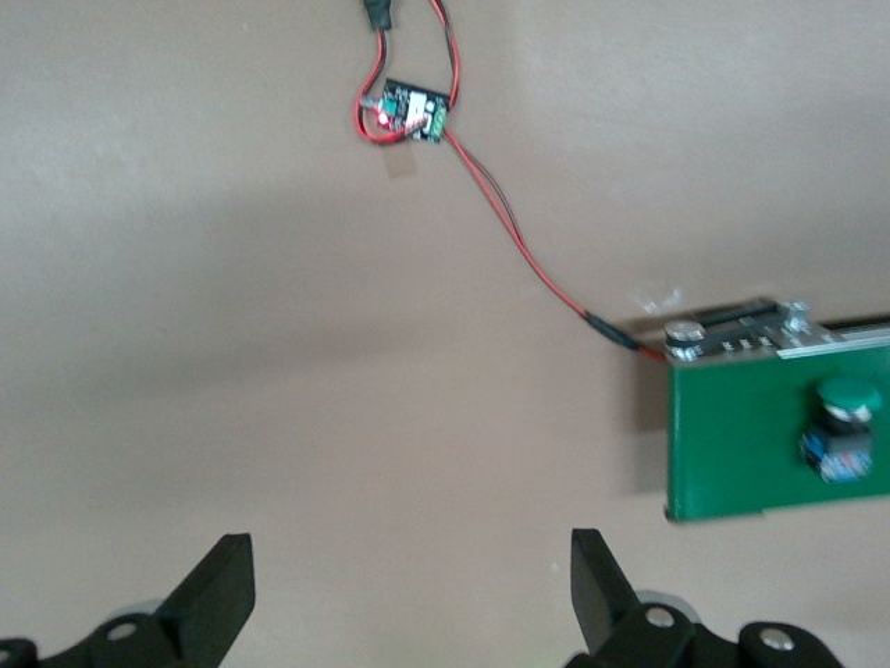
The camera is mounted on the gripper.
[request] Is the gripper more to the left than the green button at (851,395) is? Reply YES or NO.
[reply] YES
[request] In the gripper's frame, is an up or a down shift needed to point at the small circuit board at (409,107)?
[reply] up
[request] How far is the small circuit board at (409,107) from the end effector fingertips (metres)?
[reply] 0.333 m
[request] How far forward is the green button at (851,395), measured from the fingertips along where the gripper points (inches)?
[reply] 10.0 in
